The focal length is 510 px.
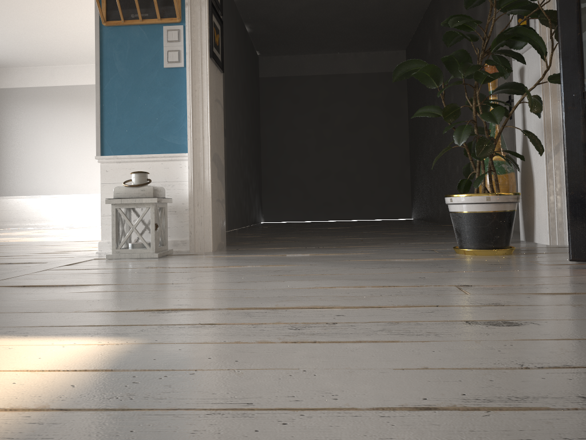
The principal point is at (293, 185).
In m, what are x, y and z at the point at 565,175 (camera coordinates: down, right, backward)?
(-0.04, 1.08, -2.01)

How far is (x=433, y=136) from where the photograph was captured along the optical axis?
6.95 meters

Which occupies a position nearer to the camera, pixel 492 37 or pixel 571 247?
pixel 571 247

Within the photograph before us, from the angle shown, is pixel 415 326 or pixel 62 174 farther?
pixel 62 174

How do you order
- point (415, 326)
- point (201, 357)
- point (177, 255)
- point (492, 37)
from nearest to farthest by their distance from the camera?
point (201, 357) < point (415, 326) < point (177, 255) < point (492, 37)

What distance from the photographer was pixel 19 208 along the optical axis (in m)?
9.34

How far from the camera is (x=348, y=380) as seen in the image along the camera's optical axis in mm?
730

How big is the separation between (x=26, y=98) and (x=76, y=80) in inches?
40.2

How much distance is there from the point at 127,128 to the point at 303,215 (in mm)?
6092

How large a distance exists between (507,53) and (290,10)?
16.3 ft

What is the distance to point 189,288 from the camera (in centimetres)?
163

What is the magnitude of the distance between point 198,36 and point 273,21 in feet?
15.3

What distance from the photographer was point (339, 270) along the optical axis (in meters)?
1.98

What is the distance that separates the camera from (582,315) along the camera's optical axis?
1.11 m

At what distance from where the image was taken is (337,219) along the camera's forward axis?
29.4 feet

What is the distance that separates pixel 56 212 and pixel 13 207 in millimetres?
825

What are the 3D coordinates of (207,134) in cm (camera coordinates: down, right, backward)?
(-30, -51, -304)

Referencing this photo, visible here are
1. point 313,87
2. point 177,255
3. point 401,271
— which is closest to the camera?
point 401,271

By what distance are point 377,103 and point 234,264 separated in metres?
7.20

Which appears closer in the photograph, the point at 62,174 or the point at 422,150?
the point at 422,150

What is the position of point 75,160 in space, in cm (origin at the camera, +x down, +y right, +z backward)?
(-46, -401, -932)

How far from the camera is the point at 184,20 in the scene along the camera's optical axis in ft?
10.2

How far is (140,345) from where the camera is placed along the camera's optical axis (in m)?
0.95
